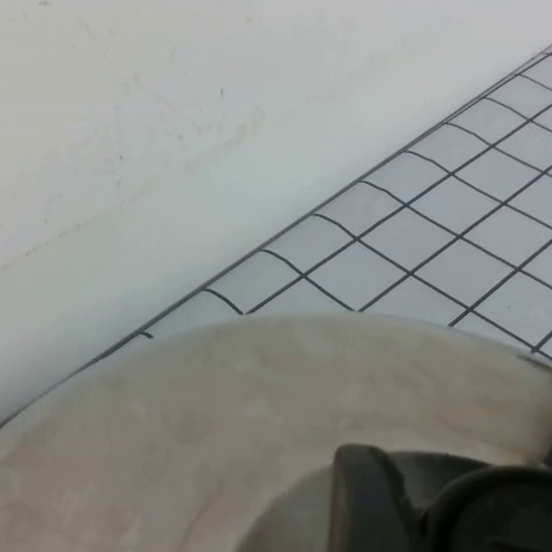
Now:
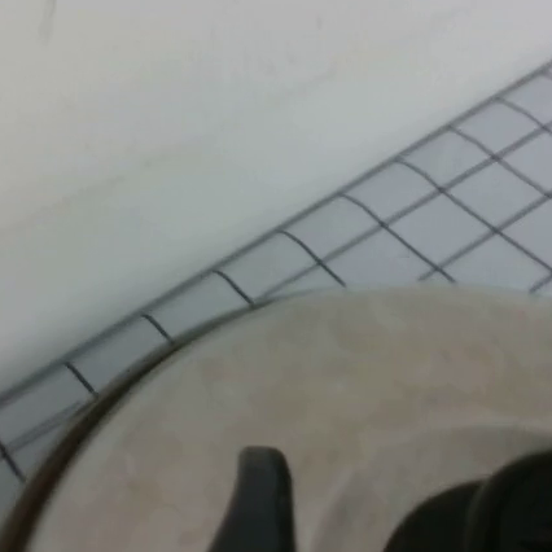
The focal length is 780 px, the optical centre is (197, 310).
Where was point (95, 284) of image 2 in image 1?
[18, 353]
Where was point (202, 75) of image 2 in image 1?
[105, 145]
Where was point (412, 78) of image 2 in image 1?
[316, 135]
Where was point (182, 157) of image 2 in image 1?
[94, 223]
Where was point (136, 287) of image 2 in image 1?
[62, 353]
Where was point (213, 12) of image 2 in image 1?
[108, 85]
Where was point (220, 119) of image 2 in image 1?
[129, 185]
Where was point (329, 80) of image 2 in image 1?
[234, 142]
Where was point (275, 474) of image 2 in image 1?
on the gripper
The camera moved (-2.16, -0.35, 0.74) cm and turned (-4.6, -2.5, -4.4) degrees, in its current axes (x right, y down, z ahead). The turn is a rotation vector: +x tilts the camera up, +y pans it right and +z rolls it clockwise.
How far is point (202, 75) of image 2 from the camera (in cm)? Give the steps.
In image 1: (105, 145)
Lens distortion: small
With the camera's turn undone = (105, 145) rotated by (4.6, 2.5, 4.4) degrees = (153, 74)
Parallax in x = 153 - 202 = -49 px
Pixels from centre = 153 - 197 = -44 px
Depth = (focal length × move right - pixels from centre × move ahead) / parallax = (780 × (-2.16) - (-44) × 0.74) / (-49) = (-1684.8 - (-32.56)) / (-49) = -1652.24 / (-49) = 33.7 cm
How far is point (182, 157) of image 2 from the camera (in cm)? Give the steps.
In image 1: (94, 223)
Lens distortion: small
With the camera's turn undone = (94, 223) rotated by (4.6, 2.5, 4.4) degrees = (137, 153)
Parallax in x = 137 - 182 = -45 px
Pixels from centre = 137 - 197 = -60 px
Depth = (focal length × move right - pixels from centre × move ahead) / parallax = (780 × (-2.16) - (-60) × 0.74) / (-45) = (-1684.8 - (-44.4)) / (-45) = -1640.4 / (-45) = 36.5 cm
